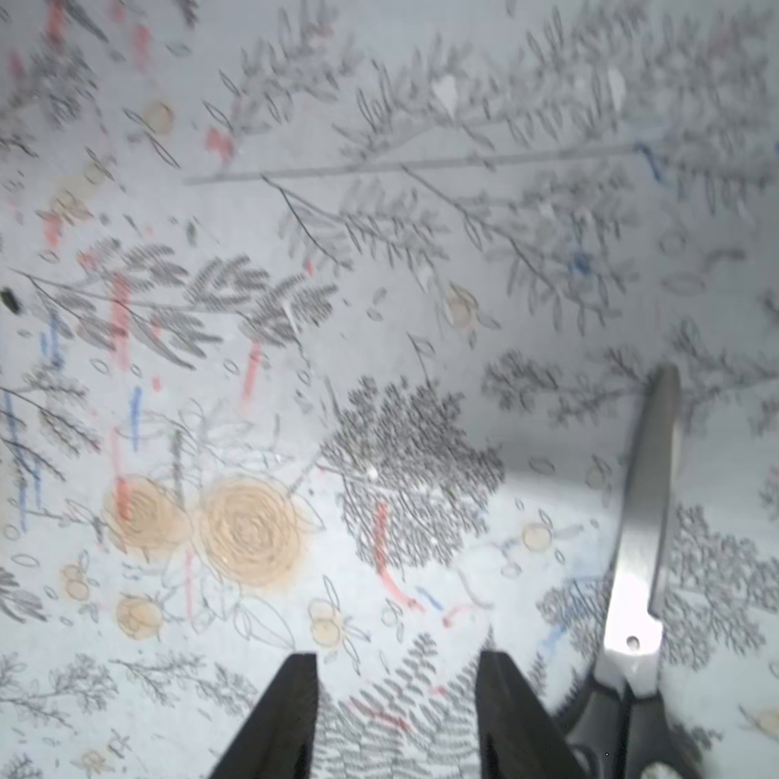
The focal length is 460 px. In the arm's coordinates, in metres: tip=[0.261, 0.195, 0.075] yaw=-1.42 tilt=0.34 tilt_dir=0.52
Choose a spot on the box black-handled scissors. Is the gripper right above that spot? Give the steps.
Box black-handled scissors: at (565, 765)
Going straight down, the gripper lands at: (422, 547)
Gap right in the picture ≈ 0.027 m
Gap up in the picture ≈ 0.008 m (measured parallel to the ground, though from here the point appears below the landing spot)
Picture right, in the arm's axes = (cos(yaw), sin(yaw)) = (cos(-1.42), sin(-1.42)) = (0.150, -0.989)
Picture up, in the arm's axes = (-sin(yaw), cos(yaw)) = (0.989, 0.150)
Move = gap right · picture right + gap up · picture up = 0.027 · (0.150, -0.989) + 0.008 · (0.989, 0.150) = (0.012, -0.026) m
Goal = tip + move = (0.261, 0.195) + (0.012, -0.026) = (0.273, 0.169) m
Distance to move = √(0.012² + (-0.026)²) = 0.029 m
Lined up (within 0.02 m)? 0.029 ≥ 0.02, so no
